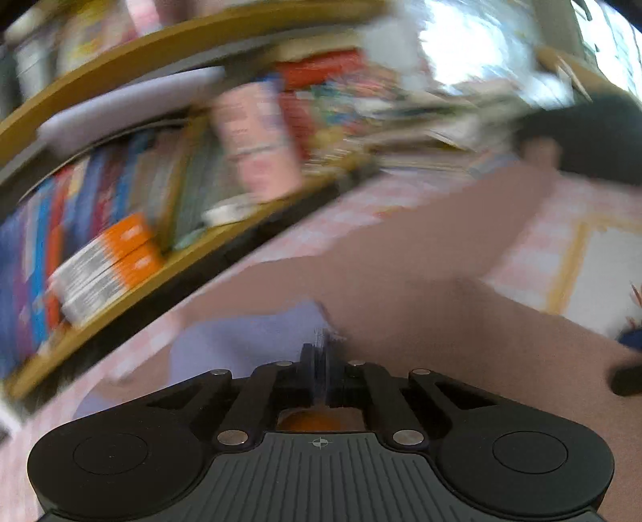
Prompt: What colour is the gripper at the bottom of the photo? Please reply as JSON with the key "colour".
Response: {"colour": "black"}

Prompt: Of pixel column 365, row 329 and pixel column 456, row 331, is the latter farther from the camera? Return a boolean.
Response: False

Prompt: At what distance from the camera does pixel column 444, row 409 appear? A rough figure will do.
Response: About 3 in

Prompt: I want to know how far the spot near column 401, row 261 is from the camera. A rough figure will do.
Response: About 10 in

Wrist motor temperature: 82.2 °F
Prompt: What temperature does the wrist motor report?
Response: 82.2 °F

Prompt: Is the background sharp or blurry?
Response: Blurry

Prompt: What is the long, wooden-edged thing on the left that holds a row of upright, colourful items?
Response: A shelf

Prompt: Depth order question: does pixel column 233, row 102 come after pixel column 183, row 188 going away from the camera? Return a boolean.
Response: False

